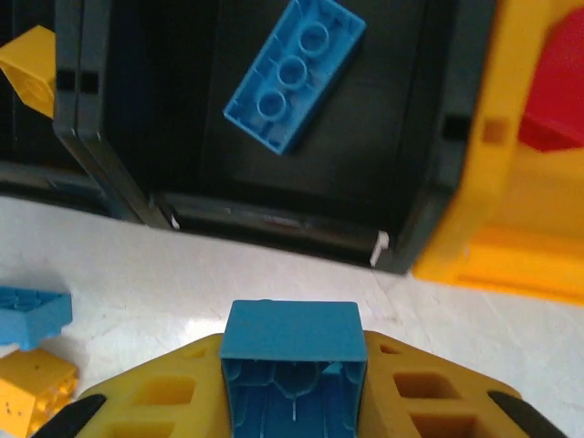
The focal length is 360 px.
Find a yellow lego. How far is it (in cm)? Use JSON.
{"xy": [26, 56], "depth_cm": 17.3}
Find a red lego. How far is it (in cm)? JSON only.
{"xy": [557, 96], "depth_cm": 12.7}
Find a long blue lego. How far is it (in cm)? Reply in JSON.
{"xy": [294, 74], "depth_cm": 15.5}
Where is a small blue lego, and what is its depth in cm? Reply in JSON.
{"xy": [292, 339], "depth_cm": 7.2}
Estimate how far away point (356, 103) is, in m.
0.17
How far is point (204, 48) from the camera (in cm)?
17.2
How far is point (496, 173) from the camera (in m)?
0.09
